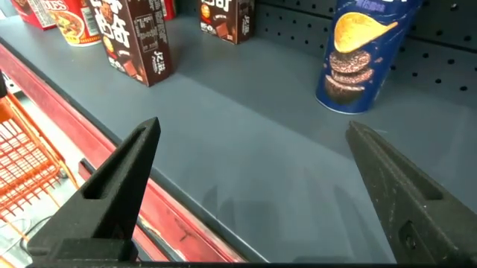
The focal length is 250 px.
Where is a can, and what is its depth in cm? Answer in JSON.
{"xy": [371, 21], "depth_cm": 23.4}
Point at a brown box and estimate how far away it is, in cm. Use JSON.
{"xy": [227, 15], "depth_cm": 40.0}
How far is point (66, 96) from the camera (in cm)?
32.2
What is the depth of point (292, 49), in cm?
41.2
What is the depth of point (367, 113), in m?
0.296
